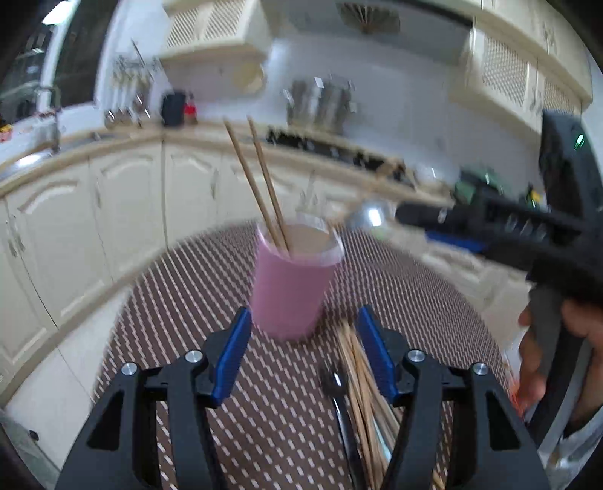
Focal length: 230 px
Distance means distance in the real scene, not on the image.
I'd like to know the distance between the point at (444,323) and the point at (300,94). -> About 97.5 cm
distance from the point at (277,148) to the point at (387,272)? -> About 64.5 cm
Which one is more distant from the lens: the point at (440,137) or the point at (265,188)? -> The point at (440,137)
